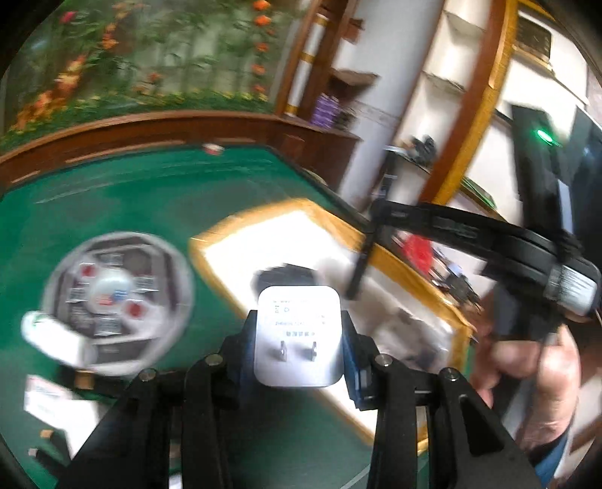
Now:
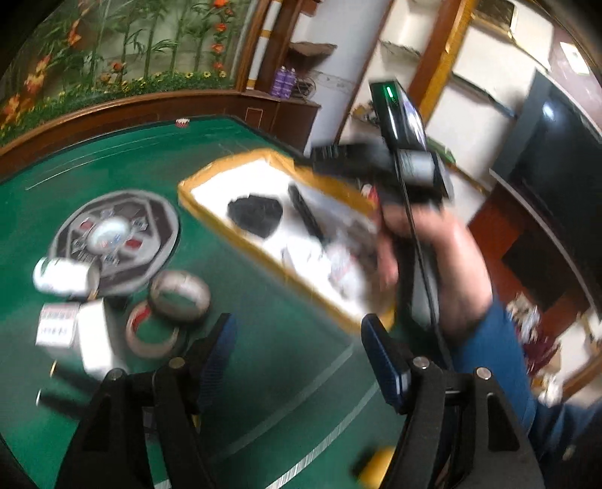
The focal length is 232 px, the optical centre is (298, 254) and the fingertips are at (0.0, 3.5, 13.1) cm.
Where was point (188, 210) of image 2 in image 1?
[202, 276]
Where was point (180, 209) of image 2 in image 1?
[193, 272]
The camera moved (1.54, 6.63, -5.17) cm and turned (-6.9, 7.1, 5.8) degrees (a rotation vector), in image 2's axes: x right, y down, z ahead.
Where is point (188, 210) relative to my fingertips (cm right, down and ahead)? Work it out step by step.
In image 1: (202, 276)
Lens distortion: too large to triangulate
Depth by eye ≈ 29.2 cm
Right of the camera ≈ -15.3 cm
Down from the camera ≈ -6.0 cm
Offset = (right, down, depth) − fingertips = (-15.3, -6.0, 29.2) − (0.0, 3.5, 13.1) = (-15.3, -9.5, 16.1) cm
Between the fingers? no
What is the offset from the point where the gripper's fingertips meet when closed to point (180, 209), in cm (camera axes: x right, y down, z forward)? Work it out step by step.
In image 1: (193, 272)
Lens distortion: too large to triangulate
Depth by eye ≈ 29.3 cm
Right of the camera ≈ -16.8 cm
Down from the camera ≈ -6.3 cm
Offset = (right, down, depth) − fingertips = (-16.8, -6.3, 29.3) − (0.0, 3.5, 13.1) = (-16.8, -9.8, 16.2) cm
Between the fingers? no
